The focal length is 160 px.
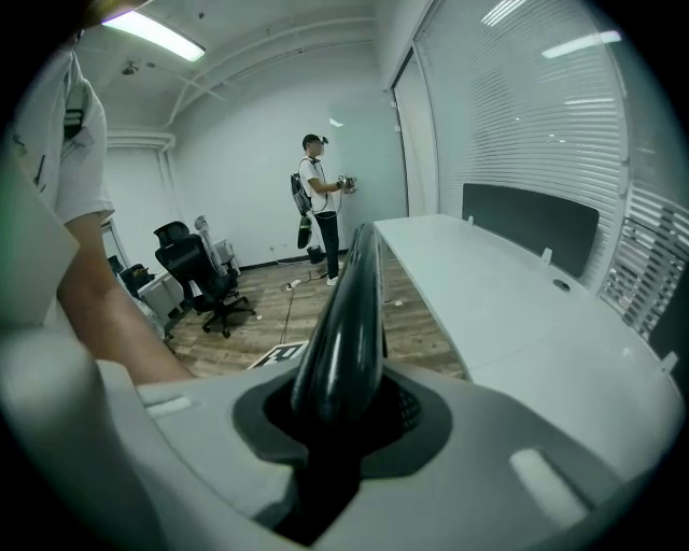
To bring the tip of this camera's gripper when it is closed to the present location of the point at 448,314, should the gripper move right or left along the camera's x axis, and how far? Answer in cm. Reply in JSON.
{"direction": "right", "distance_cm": 22.9}

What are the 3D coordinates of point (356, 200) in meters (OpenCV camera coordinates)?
(0.143, -1.112, 2.234)

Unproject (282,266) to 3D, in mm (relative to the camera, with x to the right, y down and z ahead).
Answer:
(-1136, -182, 2735)

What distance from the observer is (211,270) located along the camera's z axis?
47.37 inches

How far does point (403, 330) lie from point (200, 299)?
6.101 ft

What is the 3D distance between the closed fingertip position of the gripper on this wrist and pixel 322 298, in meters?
1.672

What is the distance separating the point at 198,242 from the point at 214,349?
3.293ft

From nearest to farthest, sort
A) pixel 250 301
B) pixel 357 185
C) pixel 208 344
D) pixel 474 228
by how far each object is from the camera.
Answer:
1. pixel 474 228
2. pixel 208 344
3. pixel 250 301
4. pixel 357 185

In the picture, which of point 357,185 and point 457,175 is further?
point 357,185

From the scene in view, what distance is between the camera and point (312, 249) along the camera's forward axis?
256.9 cm

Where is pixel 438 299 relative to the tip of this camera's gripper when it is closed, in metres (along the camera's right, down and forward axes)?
(0.232, 0.004, 0.259)

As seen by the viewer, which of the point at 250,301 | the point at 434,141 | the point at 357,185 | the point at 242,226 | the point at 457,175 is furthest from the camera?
the point at 242,226

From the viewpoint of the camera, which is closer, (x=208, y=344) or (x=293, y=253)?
(x=208, y=344)

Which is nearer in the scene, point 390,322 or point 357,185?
point 390,322

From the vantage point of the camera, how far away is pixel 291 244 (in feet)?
8.699

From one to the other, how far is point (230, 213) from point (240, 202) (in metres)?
0.289

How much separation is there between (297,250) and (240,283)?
3.679 ft

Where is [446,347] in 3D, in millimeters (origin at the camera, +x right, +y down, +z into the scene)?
(694, 494, 979)

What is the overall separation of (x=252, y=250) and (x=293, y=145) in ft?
6.185

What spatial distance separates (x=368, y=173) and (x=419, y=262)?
2.049m

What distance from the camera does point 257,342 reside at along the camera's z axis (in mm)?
1284

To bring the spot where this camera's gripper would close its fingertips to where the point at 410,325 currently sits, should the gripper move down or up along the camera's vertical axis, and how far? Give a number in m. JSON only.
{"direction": "down", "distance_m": 0.340}

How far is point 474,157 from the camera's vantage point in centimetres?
66.0

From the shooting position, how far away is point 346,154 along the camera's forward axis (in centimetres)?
194.8

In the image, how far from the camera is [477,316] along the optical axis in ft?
0.951

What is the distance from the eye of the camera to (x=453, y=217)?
3.327ft

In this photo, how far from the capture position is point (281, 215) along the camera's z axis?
2.430m
